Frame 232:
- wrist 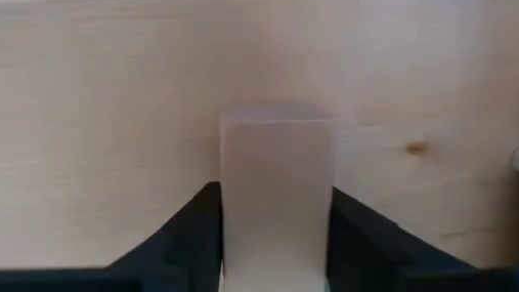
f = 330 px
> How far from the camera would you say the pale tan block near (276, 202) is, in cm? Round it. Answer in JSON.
{"value_cm": 9}
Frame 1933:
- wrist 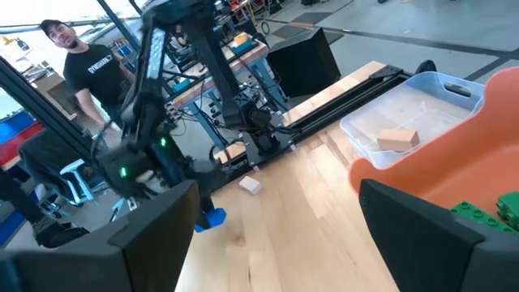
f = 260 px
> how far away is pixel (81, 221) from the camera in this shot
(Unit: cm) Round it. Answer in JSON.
{"value_cm": 319}
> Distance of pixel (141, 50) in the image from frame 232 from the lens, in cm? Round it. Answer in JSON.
{"value_cm": 9}
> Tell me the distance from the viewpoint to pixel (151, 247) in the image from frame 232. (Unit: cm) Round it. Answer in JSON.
{"value_cm": 6}
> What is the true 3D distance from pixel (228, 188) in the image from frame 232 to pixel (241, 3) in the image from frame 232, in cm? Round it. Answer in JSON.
{"value_cm": 5}
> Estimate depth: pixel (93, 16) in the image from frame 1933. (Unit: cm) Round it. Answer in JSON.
{"value_cm": 401}
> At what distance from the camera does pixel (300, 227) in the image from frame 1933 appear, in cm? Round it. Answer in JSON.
{"value_cm": 46}
